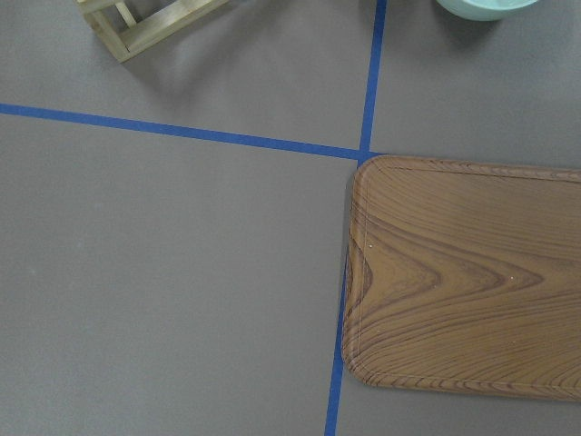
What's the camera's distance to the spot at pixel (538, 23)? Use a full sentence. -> From the viewpoint of this photo, the spot at pixel (538, 23) is 43.1 cm away.
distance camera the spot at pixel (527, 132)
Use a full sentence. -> In this image, the depth of the spot at pixel (527, 132) is roughly 41.9 cm.
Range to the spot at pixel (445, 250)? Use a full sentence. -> The estimated depth of the spot at pixel (445, 250) from the camera is 39.7 cm.
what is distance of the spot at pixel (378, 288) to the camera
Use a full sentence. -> Measured from the camera, the spot at pixel (378, 288) is 39.4 cm away.
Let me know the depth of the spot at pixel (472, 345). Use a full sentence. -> The range from the camera to the spot at pixel (472, 345) is 38.9 cm.
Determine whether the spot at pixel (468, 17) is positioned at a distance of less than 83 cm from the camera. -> yep
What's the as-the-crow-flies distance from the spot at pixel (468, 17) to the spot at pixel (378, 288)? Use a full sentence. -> The estimated distance from the spot at pixel (378, 288) to the spot at pixel (468, 17) is 27.2 cm.
